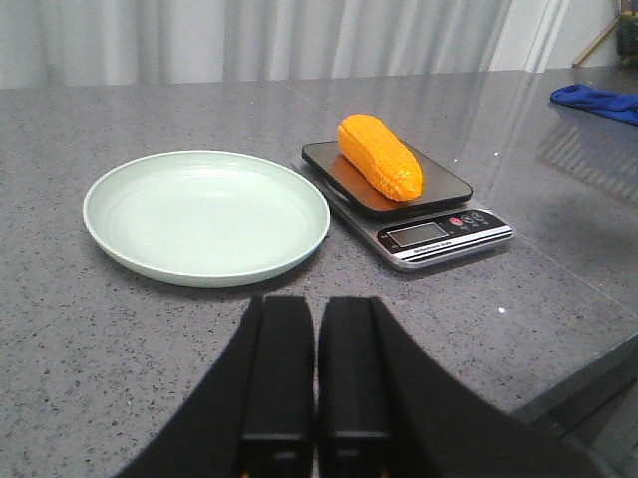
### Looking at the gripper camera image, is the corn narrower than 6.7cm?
yes

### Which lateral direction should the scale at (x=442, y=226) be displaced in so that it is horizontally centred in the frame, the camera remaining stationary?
left

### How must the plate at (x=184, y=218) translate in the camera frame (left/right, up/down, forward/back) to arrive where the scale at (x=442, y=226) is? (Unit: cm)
22.6cm right, then 0.7cm down, then 2.0cm forward

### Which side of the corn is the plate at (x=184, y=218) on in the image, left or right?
left

